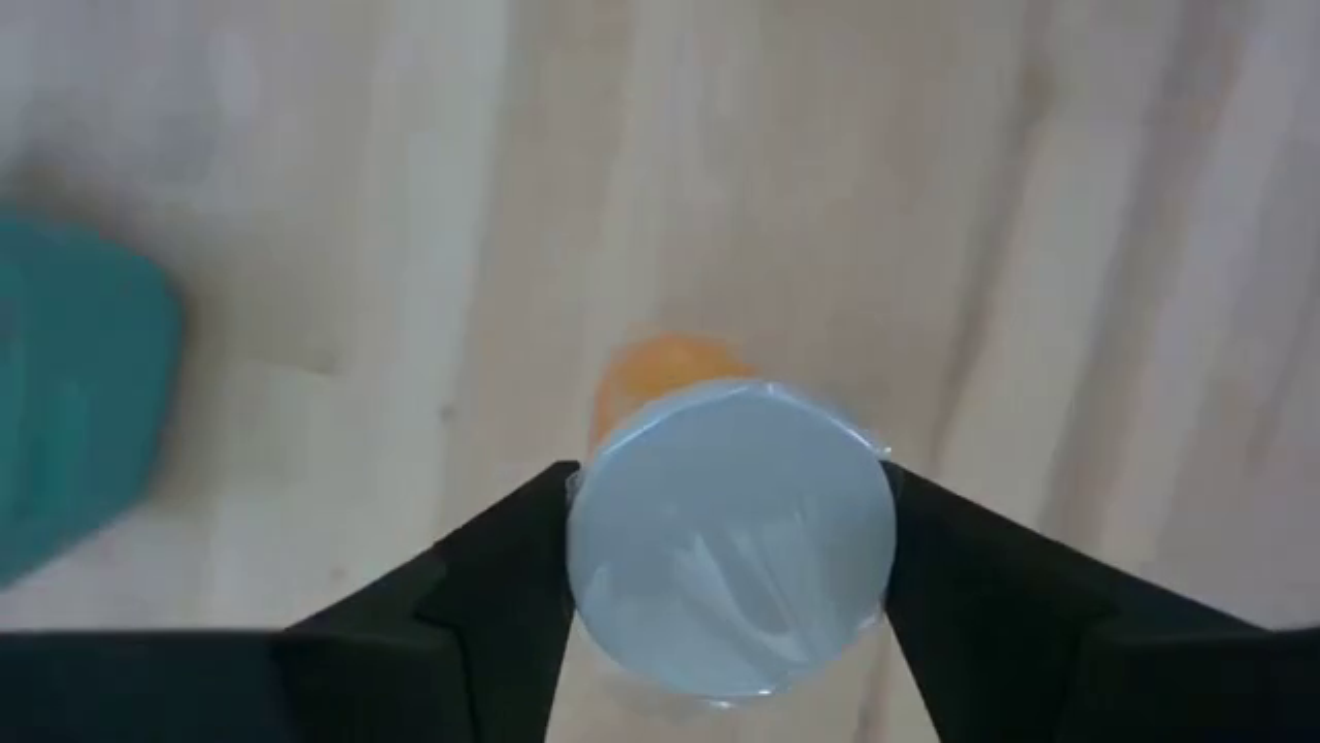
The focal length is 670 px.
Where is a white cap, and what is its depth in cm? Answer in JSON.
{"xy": [731, 517], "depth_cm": 9.3}
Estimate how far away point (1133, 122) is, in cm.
23.6
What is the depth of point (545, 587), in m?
0.083
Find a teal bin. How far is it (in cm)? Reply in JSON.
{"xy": [89, 302], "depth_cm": 21.8}
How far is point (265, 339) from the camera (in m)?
0.265
